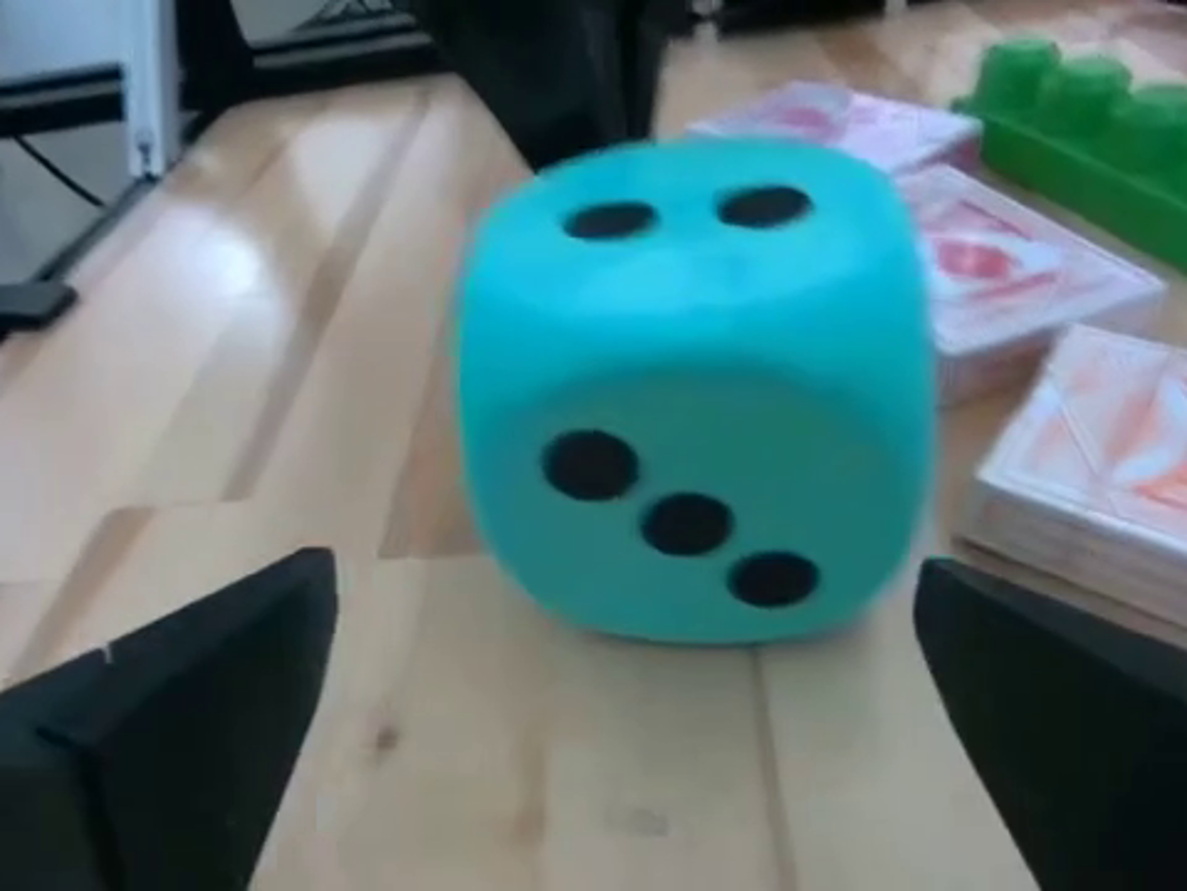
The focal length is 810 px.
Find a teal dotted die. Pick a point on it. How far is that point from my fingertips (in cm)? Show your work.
Where the fingertips would meet: at (633, 586), depth ≈ 10.9 cm
Teal dotted die: at (693, 347), depth ≈ 11.5 cm
Forward = object depth − fingertip depth = 11.5 − 10.9 = 0.6 cm
Right of the fingertips ≈ 0.9 cm
Down from the fingertips ≈ -3.3 cm
Distance = √(forward² + right² + down²) = √(0.6² + 0.9² + (-3.3)²) = 3.5 cm
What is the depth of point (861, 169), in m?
0.138
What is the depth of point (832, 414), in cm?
11.7
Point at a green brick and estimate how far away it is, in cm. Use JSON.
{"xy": [1178, 176], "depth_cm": 23.9}
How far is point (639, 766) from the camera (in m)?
0.153
